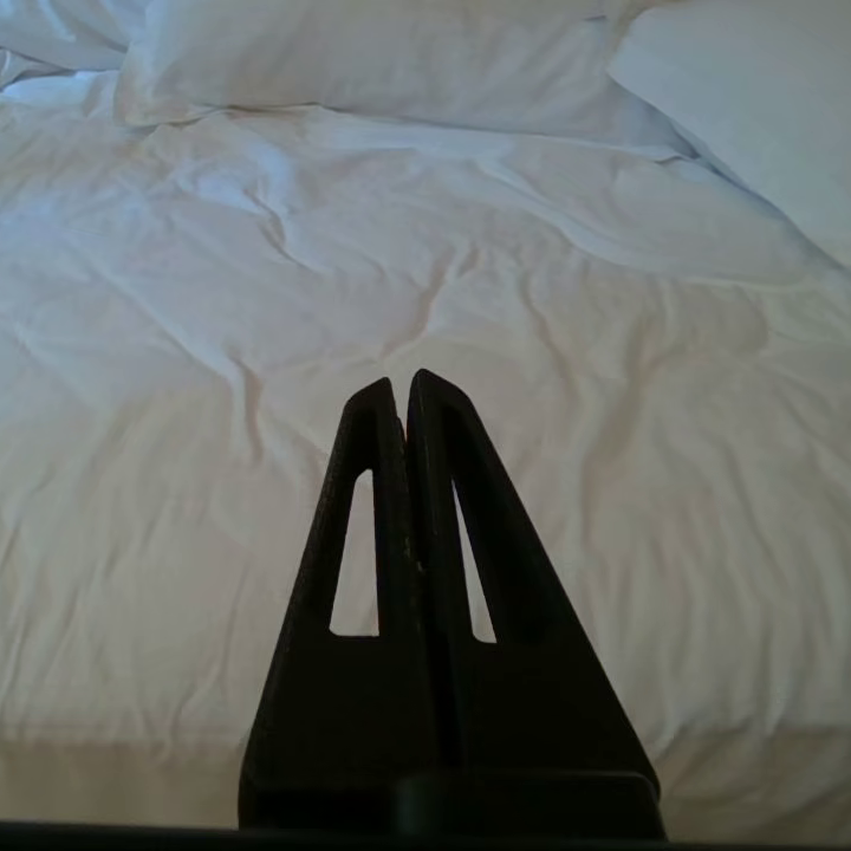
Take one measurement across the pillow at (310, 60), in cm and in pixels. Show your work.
Actual span ≈ 64.1 cm
Endpoints: (128, 54), (603, 71)
Apparent span = sqrt((603 - 128)^2 + (71 - 54)^2) = 475 px
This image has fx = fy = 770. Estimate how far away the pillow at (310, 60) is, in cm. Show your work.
Depth = focal length * actual span / apparent span = 770 * 64.1 / 475 = 103.9 cm
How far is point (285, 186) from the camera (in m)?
0.90
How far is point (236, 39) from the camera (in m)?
1.00
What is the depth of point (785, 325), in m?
0.67
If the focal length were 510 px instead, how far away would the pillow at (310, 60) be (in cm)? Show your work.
Depth = focal length * actual span / apparent span = 510 * 64.1 / 475 = 68.8 cm
